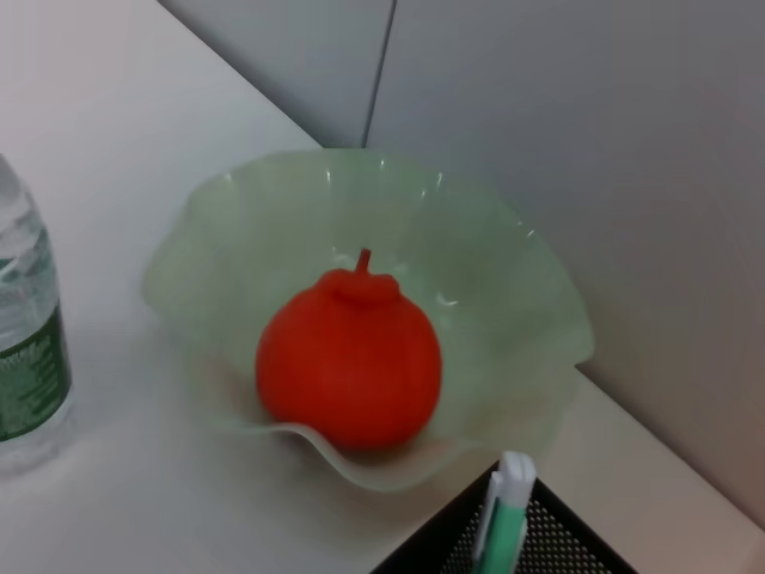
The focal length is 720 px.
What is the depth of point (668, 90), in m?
0.34
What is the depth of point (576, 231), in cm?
40.1
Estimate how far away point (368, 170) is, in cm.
42.8
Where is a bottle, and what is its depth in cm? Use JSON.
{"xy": [36, 379], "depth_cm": 27.7}
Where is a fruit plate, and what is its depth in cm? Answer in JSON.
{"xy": [285, 218], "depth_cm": 41.1}
